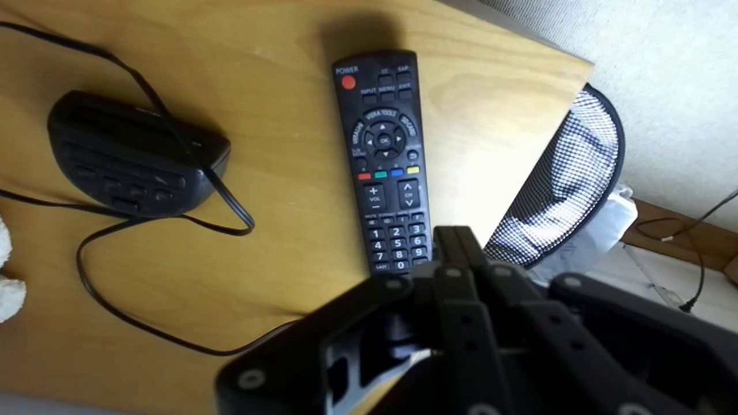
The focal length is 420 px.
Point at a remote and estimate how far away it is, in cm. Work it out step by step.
Position in the image: (385, 165)
Edges: (350, 168), (424, 159)
Span in the image = sqrt((424 - 350)**2 + (168 - 159)**2) = 75 px
Physical span ~ 4.8 cm
Depth = focal length * physical span / span in the image = 420 * 4.8 / 75 = 26.9 cm
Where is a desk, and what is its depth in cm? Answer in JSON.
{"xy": [280, 150], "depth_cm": 29.0}
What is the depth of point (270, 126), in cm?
28.1
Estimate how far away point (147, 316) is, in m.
0.38
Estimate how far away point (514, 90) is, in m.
0.27
